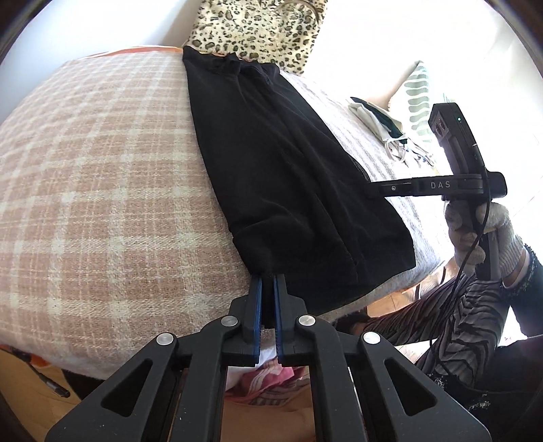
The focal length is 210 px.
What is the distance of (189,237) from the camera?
129mm

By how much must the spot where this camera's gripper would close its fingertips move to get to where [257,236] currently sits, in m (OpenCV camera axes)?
(-0.006, -0.028, 0.005)

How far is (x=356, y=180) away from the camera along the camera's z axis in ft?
0.76

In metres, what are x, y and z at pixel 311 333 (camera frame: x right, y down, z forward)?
(0.016, 0.040, 0.068)

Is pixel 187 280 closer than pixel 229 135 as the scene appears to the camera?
Yes

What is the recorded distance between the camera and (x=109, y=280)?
3.69 inches

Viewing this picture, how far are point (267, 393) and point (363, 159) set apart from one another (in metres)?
0.49

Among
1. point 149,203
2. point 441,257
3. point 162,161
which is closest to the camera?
point 149,203

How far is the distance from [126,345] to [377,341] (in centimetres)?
12.0

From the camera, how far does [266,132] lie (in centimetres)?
21.2

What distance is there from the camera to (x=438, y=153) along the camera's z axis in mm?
638

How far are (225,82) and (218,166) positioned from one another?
0.20 m

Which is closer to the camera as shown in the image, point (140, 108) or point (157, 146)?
point (157, 146)

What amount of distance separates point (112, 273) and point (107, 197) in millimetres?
59

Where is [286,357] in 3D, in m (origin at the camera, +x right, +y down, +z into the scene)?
(0.007, 0.046, 0.062)

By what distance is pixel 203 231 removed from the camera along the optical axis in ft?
0.44

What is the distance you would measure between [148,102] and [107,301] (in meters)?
0.22

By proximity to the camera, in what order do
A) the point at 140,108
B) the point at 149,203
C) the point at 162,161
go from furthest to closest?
1. the point at 140,108
2. the point at 162,161
3. the point at 149,203

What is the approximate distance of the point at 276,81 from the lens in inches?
13.85

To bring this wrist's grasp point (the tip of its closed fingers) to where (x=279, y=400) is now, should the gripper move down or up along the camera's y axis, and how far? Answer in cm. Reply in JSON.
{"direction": "down", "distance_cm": 30.3}

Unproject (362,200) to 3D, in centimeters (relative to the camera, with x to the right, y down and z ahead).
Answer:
(10.6, -2.8, 21.6)

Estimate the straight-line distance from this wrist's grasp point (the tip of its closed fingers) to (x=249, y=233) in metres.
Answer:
0.03

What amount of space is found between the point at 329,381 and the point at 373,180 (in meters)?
0.30

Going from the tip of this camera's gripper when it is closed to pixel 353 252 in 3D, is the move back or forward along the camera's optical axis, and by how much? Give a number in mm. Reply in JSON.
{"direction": "forward", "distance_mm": 31}

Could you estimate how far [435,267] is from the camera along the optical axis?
260mm

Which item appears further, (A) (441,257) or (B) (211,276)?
(A) (441,257)

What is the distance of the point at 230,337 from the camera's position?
7.0 cm
